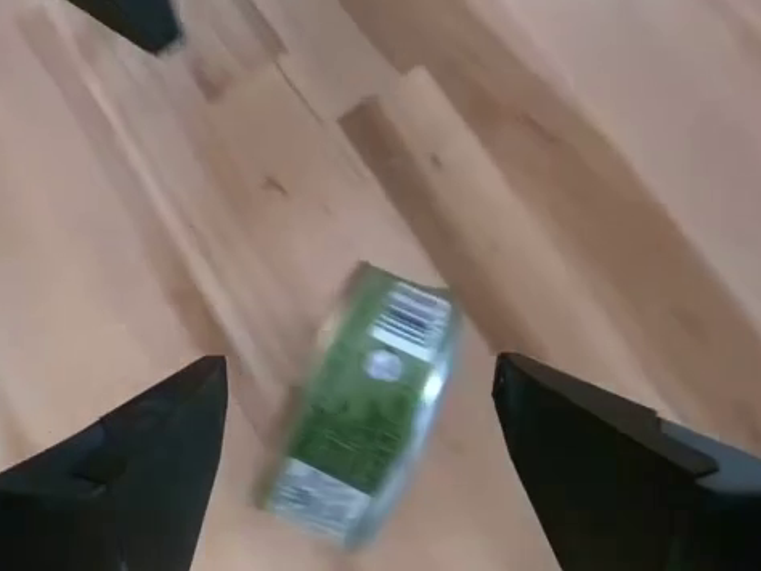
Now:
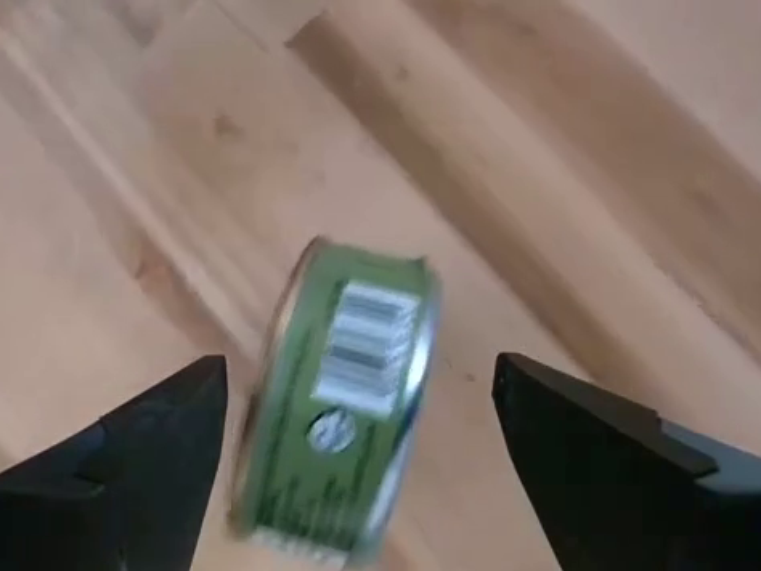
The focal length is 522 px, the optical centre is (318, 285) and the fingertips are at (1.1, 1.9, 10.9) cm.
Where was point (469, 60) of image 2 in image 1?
[497, 160]
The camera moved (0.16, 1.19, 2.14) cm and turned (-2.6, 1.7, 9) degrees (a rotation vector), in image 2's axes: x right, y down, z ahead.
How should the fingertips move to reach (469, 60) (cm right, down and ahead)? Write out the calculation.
Match in image 1: (497, 160)
Lens distortion: small
With the camera's turn undone = (497, 160) rotated by (2.6, -1.7, -9) degrees = (459, 111)
Parallax in y = 111 - 60 = 51 px
Pixels from centre = 111 - 285 = -174 px
Depth = (focal length · move down - pixels from centre · move ahead) / parallax = (522 · 1.19 - (-174) · 2.14) / 51 = (621.18 - (-372.36)) / 51 = 993.54 / 51 = 19.5 cm
Right of the camera = (x - centre x) · depth / focal length = (469 - 318) · 19.5 / 522 = 5.6 cm
Down from the camera = (y - centre y) · depth / focal length = (60 - 285) · 19.5 / 522 = -8.4 cm
Offset = (right, down, depth) - fingertips = (5.6, -8.4, 19.5) - (1.1, 1.9, 10.9) = (4.5, -10.3, 8.6) cm
Between the fingers? no
